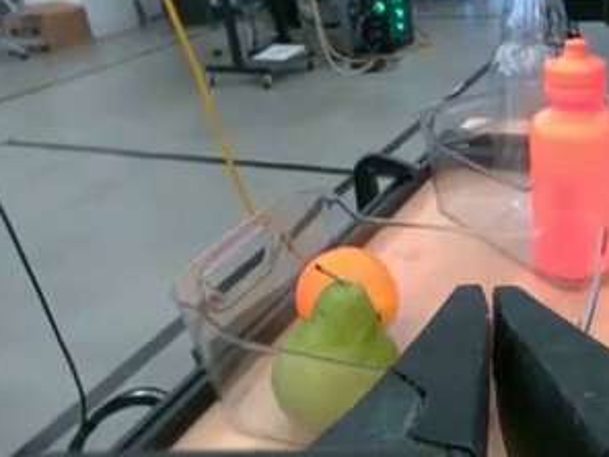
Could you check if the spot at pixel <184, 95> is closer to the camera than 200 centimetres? no
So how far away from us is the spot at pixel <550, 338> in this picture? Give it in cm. approx. 8.1 centimetres
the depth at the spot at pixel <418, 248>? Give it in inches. approx. 24.8 inches
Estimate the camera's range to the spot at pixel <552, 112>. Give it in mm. approx. 486 millimetres
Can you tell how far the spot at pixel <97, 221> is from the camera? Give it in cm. approx. 289.7 centimetres
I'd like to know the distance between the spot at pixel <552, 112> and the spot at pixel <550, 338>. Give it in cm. approx. 44.7 centimetres
